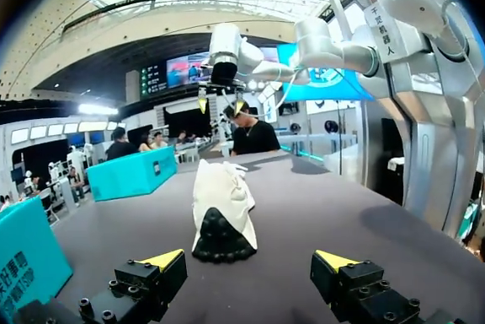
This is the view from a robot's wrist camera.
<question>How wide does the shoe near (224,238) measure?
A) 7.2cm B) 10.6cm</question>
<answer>A) 7.2cm</answer>
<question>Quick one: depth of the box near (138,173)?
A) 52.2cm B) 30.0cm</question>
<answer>A) 52.2cm</answer>
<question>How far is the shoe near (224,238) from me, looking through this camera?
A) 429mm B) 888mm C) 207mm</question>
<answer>C) 207mm</answer>
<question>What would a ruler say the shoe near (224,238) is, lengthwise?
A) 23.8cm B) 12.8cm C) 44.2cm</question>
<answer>B) 12.8cm</answer>
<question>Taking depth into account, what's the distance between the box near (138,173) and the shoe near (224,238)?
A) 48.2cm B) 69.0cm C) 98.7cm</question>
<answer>A) 48.2cm</answer>
